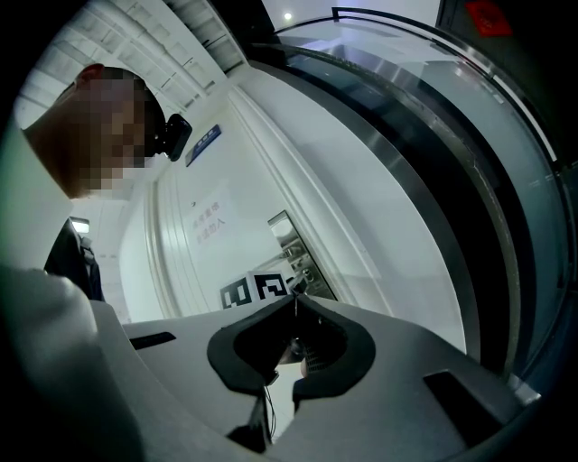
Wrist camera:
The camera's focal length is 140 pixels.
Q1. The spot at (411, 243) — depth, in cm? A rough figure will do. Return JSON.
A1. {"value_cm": 27}

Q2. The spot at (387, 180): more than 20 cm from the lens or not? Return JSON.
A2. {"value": true}

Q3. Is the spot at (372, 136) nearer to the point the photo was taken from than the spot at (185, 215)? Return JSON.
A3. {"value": true}

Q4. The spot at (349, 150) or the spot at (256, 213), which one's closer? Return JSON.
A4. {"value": "spot at (349, 150)"}

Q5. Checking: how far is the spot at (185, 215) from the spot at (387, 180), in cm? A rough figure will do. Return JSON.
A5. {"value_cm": 82}

